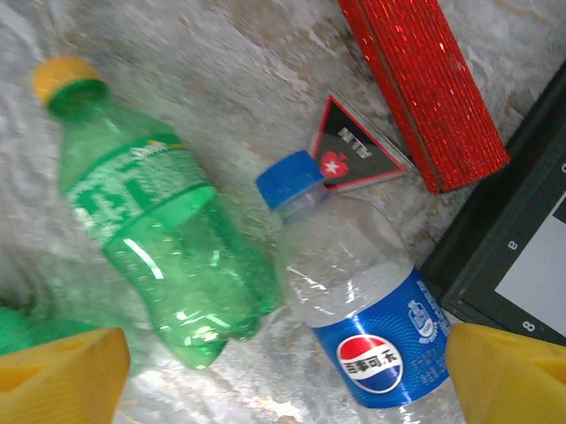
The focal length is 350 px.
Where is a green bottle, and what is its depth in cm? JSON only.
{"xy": [142, 198], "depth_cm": 14.2}
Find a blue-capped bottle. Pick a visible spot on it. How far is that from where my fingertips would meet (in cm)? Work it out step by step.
Where the fingertips would meet: at (288, 343), depth ≈ 9.3 cm
Blue-capped bottle: at (347, 271), depth ≈ 13.9 cm
Ahead = object depth − fingertip depth = 13.9 − 9.3 = 4.6 cm
Right of the fingertips ≈ 2.4 cm
Down from the fingertips ≈ -1.2 cm
Total distance = √(ahead² + right² + down²) = √(4.6² + 2.4² + (-1.2)²) = 5.3 cm
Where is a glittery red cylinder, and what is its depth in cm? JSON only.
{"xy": [411, 52], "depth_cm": 15.4}
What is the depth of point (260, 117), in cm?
19.7
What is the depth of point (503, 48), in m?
0.186
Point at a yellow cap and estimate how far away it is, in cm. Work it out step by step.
Location: (57, 72)
Edges: (34, 87), (87, 63)
Span in pixels = √((87 − 34)² + (87 − 63)²) = 58 px
Actual span ≈ 2.7 cm
Distance from the camera = focal length × actual span / span in pixels = 350 × 2.7 / 58 = 16.3 cm
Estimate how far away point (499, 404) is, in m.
0.072
